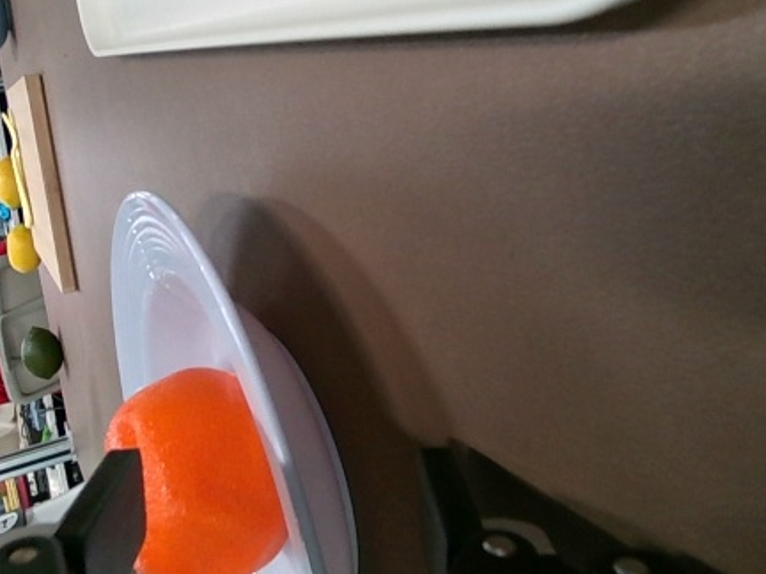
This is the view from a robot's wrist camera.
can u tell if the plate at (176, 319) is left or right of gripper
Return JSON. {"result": "left"}
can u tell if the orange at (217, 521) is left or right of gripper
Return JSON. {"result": "left"}
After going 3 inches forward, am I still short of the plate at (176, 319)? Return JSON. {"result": true}
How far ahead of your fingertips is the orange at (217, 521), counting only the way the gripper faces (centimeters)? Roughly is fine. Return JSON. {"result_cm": 3}
